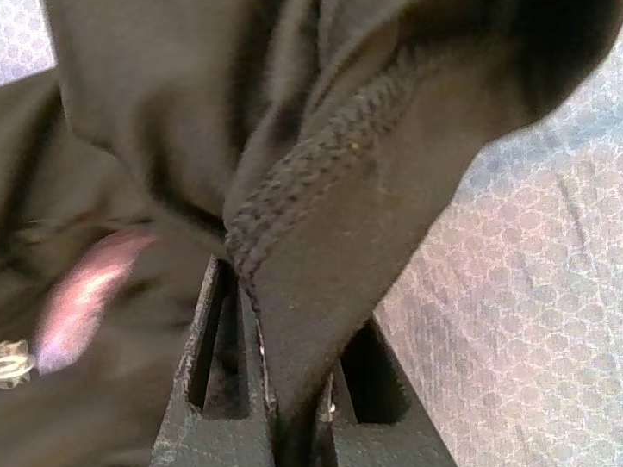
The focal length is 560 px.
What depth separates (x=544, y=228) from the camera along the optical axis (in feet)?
0.772

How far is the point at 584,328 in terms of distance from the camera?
233mm

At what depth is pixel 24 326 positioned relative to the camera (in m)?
0.211

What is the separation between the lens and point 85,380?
204 millimetres

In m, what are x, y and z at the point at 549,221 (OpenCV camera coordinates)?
(0.093, -0.004, 0.235)

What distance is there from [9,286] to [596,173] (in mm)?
239

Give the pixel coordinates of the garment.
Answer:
[328, 199]

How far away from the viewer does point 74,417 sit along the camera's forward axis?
204 millimetres

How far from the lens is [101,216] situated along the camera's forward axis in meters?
0.205

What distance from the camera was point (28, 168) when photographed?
0.204 meters

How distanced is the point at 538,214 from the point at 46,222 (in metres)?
0.197

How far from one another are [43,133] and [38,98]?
0.049ft

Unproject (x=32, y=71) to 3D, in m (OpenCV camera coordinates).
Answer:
(-0.122, -0.071, 0.228)

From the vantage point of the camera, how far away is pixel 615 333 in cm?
23.2
